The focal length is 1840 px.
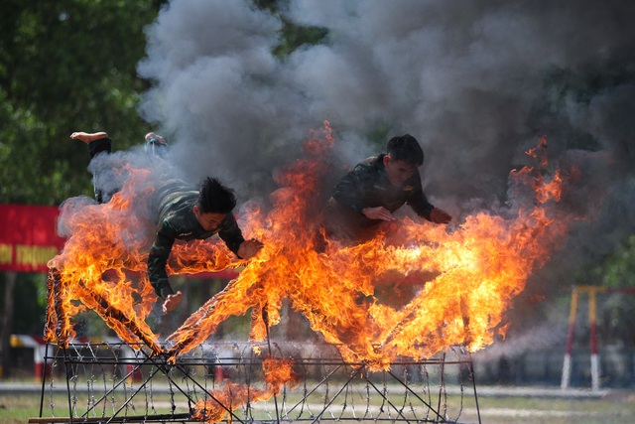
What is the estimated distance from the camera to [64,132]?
50.2 meters

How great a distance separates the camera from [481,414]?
94.9 feet

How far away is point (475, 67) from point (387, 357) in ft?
19.6

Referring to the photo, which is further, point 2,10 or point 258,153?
point 2,10

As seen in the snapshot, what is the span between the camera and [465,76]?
22.4m

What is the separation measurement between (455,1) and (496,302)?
5.11m

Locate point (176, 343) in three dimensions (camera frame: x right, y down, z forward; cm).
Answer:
(-134, 124, 1742)

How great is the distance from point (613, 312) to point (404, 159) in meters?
37.5

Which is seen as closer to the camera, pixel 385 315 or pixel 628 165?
pixel 385 315

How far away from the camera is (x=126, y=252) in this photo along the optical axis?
18.2 meters

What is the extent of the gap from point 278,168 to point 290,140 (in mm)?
1679

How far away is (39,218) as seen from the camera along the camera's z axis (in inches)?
1535

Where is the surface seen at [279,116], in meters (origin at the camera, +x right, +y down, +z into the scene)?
(-0.51, -1.27, 24.56)

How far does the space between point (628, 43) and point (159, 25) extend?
8694mm

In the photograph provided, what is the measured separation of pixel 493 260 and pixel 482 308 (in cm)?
52

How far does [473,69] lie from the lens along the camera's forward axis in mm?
22172

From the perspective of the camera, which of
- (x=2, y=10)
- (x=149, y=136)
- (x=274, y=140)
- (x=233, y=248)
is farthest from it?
(x=2, y=10)

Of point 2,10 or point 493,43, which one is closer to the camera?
point 493,43

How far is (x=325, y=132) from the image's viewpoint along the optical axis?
869 inches

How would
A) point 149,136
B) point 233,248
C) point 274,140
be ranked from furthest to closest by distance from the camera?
point 274,140 → point 149,136 → point 233,248

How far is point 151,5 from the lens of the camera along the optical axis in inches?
1932

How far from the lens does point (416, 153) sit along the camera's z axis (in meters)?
17.8

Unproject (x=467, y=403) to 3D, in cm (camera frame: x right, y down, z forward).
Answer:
(274, 349, 3359)
